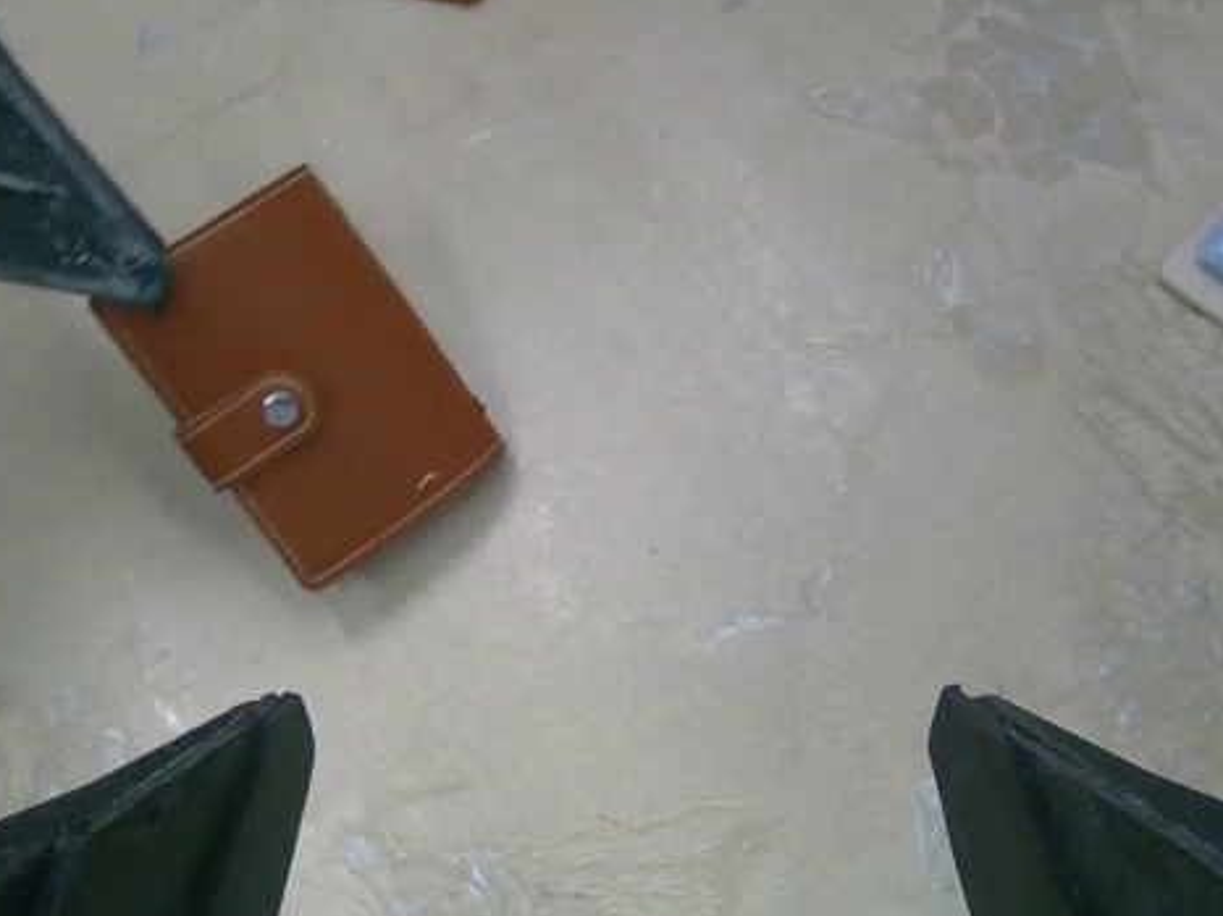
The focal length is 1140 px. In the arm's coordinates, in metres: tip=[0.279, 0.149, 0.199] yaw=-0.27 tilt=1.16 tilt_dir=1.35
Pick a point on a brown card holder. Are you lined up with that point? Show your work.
Brown card holder: pixel (334, 429)
Going straight down, the gripper lands at: (703, 874)
Gap right in the picture ~ -0.098 m
Gap up in the picture ~ 0.117 m
Picture right, in the arm's axes = (cos(yaw), sin(yaw)) = (cos(-0.27), sin(-0.27)) = (0.964, -0.267)
Picture up, in the arm's axes = (-sin(yaw), cos(yaw)) = (0.267, 0.964)
Move = gap right * picture right + gap up * picture up = -0.098 * (0.964, -0.267) + 0.117 * (0.267, 0.964) = (-0.063, 0.139) m
Goal = tip + move = (0.279, 0.149) + (-0.063, 0.139) = (0.216, 0.288) m
Distance to move = sqrt((-0.063)**2 + 0.139**2) = 0.153 m
Lined up (within 0.02 m)? 0.153 >= 0.02, so no
